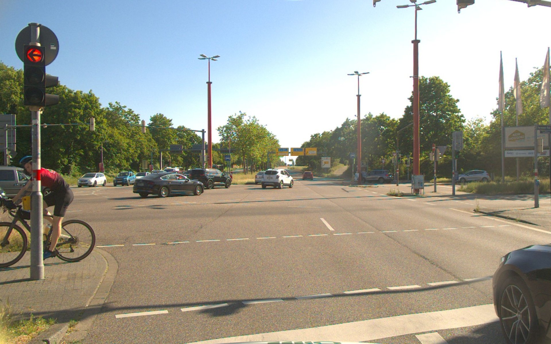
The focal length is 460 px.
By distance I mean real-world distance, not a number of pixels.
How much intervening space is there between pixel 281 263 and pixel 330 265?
2.76 ft

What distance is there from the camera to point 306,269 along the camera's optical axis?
7.49 m

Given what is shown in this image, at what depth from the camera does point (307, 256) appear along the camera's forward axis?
8545mm

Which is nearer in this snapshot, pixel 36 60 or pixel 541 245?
pixel 541 245

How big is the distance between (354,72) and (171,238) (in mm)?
46213

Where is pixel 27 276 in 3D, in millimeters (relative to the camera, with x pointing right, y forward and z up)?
(-3688, 6764, -1494)

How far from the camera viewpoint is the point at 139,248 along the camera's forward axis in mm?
9480

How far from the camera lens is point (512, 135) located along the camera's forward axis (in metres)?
34.9

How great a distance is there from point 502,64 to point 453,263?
31856 millimetres

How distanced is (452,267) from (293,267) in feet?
8.66

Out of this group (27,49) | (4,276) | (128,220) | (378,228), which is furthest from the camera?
(128,220)

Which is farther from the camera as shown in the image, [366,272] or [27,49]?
[366,272]

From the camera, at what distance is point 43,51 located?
640cm

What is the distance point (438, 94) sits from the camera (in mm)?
65071

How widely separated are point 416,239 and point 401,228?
7.22 ft

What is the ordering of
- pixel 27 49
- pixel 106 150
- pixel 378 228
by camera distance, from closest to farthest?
pixel 27 49 → pixel 378 228 → pixel 106 150

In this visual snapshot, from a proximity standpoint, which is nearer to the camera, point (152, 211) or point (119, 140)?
point (152, 211)

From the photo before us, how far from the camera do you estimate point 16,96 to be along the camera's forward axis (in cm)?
7463

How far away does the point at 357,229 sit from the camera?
1258cm

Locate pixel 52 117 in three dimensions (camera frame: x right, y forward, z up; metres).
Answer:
(-33.80, 68.82, 7.31)

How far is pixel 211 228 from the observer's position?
12.6 meters

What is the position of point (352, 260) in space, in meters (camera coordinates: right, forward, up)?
(1.28, 8.18, -1.54)

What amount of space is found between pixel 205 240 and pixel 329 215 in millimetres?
6692
